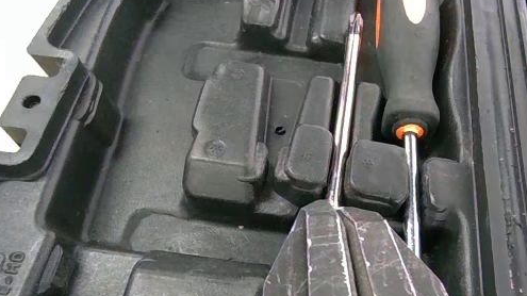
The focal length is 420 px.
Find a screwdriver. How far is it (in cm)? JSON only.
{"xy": [408, 7], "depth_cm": 14.1}
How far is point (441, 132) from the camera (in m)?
0.125
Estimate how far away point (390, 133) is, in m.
0.127
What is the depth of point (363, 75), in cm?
14.1
